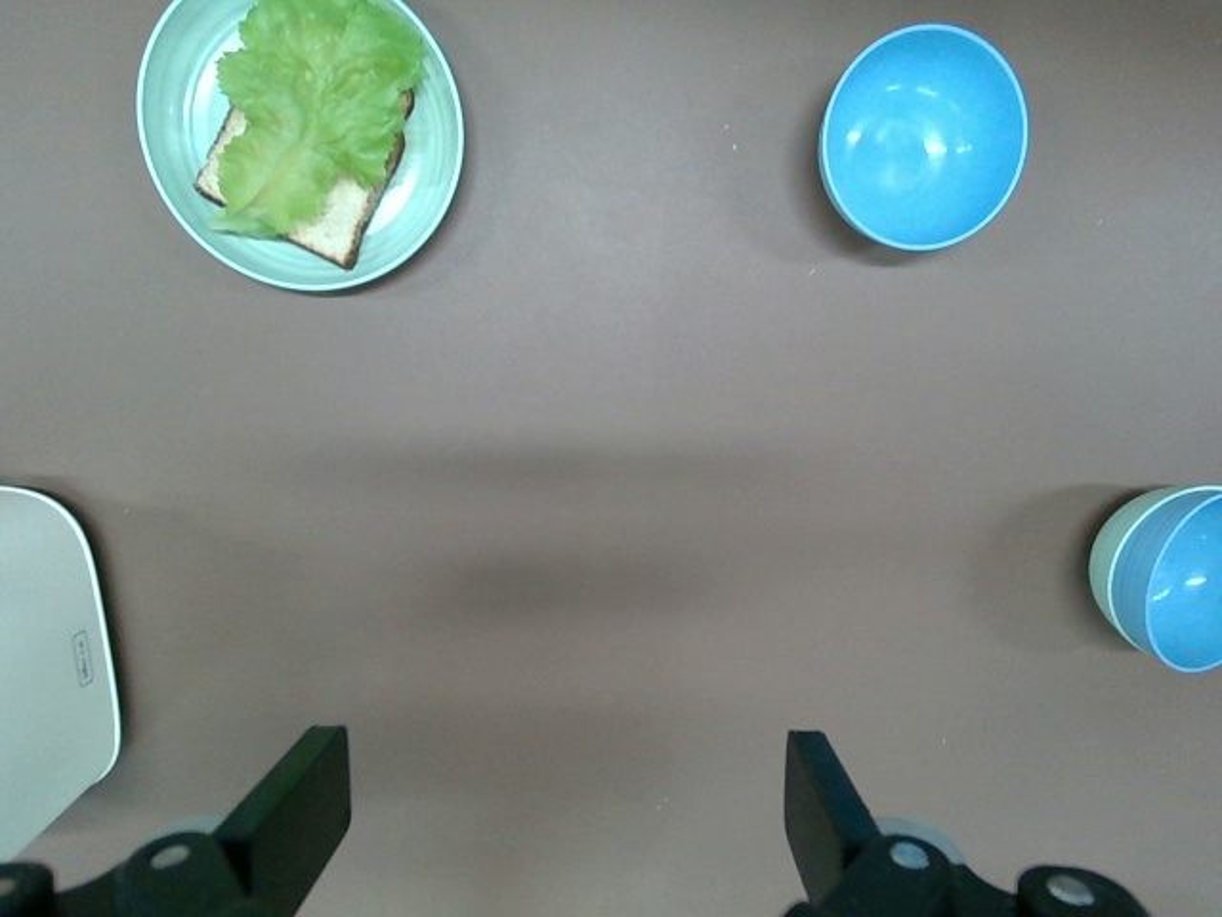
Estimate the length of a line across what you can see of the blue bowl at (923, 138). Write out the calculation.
Actual size ≈ 12.9 cm
Opposite edges: (828, 104), (1020, 168)
Size in pixels = √((1020 − 828)² + (168 − 104)²) = 202 px
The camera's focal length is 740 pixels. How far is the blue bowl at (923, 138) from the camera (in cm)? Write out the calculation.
Depth = focal length × actual size ÷ size in pixels = 740 × 12.9 ÷ 202 = 47.3 cm
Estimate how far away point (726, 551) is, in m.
0.56
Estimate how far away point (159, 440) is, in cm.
51.7
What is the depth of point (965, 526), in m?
0.57
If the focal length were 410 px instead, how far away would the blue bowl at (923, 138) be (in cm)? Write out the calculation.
Depth = focal length × actual size ÷ size in pixels = 410 × 12.9 ÷ 202 = 26.2 cm
